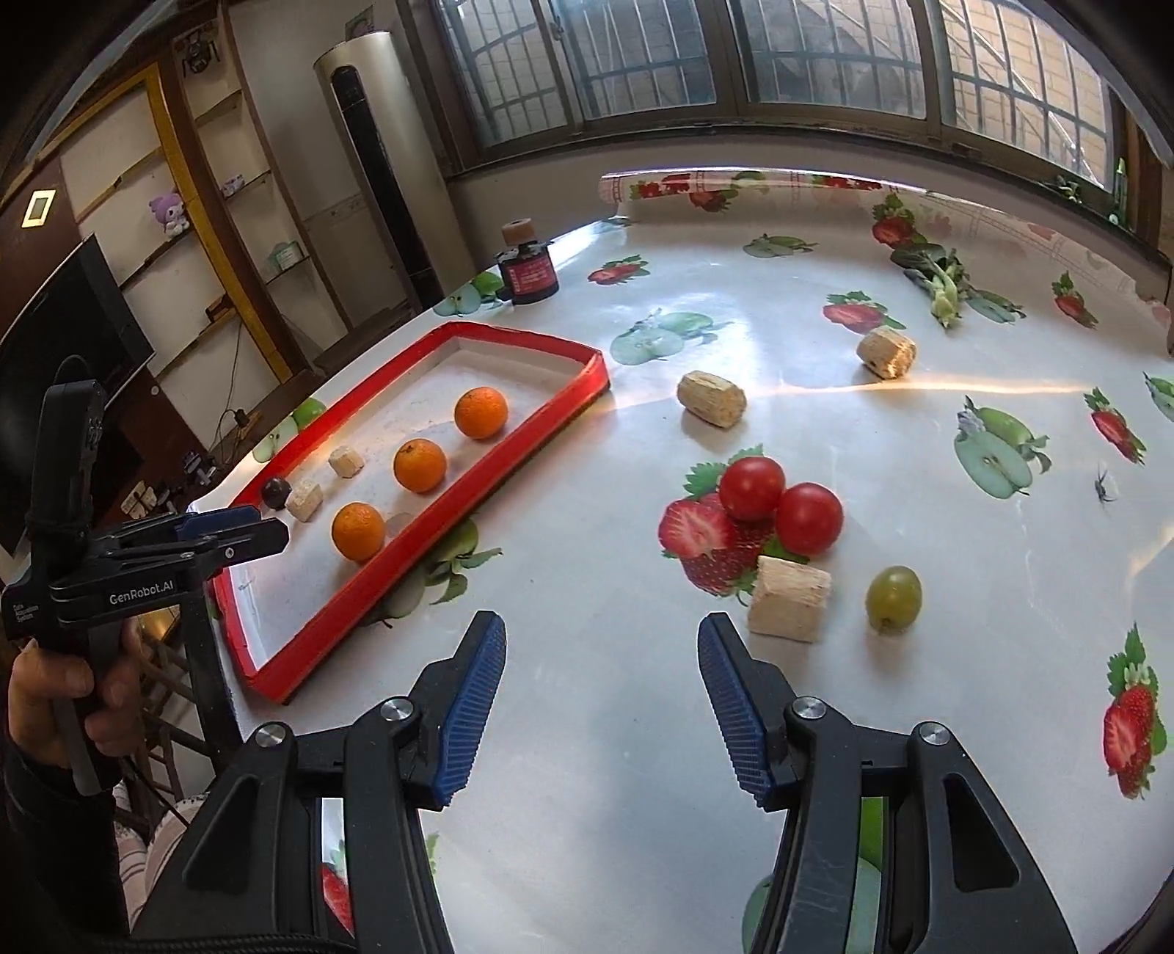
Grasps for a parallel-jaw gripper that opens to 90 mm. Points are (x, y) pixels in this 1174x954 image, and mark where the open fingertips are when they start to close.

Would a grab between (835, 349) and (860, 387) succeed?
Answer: No

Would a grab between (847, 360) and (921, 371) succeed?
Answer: Yes

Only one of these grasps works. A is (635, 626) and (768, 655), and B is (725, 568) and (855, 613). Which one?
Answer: B

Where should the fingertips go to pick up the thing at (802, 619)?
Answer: [[724, 595], [847, 608]]

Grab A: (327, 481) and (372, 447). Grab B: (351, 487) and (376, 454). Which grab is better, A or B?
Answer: A

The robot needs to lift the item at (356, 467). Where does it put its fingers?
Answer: [[336, 487], [362, 451]]

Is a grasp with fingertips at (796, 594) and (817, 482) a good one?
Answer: No

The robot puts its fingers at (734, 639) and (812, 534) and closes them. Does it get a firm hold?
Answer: No

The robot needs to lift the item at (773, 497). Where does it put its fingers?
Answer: [[713, 484], [850, 545]]

